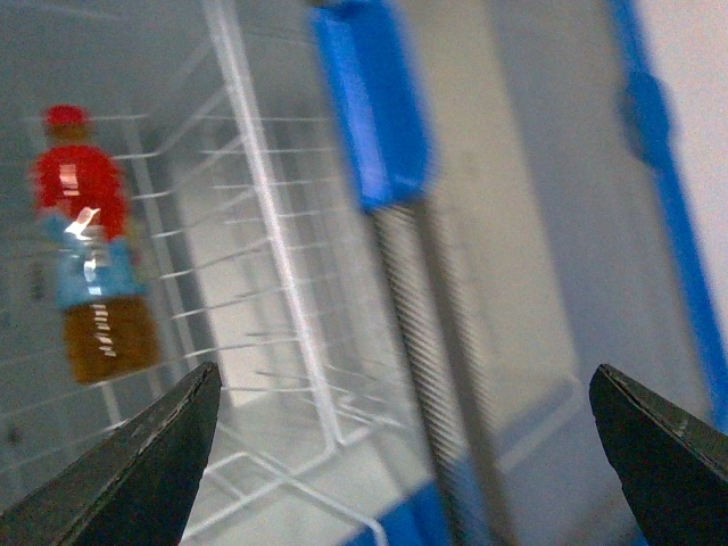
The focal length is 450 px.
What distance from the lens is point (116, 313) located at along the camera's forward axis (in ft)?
1.16

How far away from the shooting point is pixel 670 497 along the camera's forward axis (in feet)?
0.25

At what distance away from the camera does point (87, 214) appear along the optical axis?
13.62 inches

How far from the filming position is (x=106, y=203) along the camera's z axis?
1.172ft

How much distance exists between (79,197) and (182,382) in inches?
12.89

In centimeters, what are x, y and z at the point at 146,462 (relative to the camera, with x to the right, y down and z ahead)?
(-3.4, 2.9, 7.1)

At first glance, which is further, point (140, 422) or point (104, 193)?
point (104, 193)

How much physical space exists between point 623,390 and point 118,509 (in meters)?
0.09

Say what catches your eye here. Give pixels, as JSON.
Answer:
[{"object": "wire basket", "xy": [273, 250]}]

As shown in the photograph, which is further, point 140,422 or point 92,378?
point 92,378

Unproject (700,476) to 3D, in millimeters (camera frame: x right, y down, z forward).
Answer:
(52, 31, 70)

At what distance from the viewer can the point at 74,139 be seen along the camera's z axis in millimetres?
365

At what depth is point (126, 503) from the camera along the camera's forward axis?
6.7cm

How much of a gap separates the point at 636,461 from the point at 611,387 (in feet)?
0.05

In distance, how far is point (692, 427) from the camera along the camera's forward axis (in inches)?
2.98

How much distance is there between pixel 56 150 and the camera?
13.90 inches
